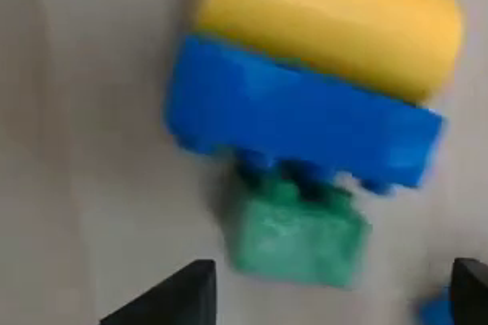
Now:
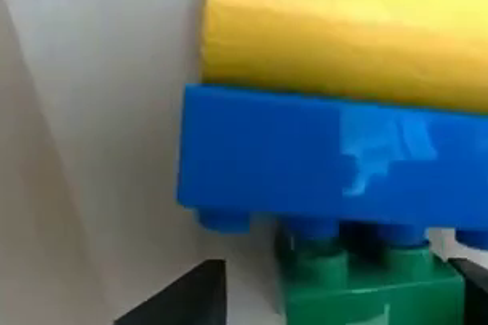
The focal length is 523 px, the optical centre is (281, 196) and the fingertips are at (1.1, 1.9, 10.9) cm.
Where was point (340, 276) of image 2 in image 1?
[288, 198]
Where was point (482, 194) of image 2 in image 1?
[381, 156]
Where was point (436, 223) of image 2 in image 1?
[345, 169]
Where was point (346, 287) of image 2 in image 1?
[290, 207]
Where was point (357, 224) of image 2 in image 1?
[290, 161]
